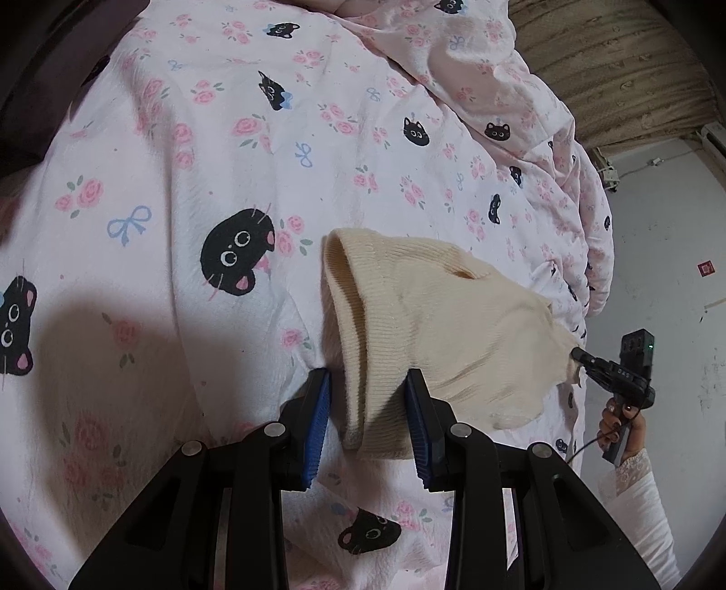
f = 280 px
Give me the direct distance from the cream ribbed garment at (435, 317) to the point at (197, 145).
15 cm
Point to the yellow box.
not in frame
Measured from the camera, is the point at (341, 161) farther than the quilt at (191, 149)? Return a boolean.
true
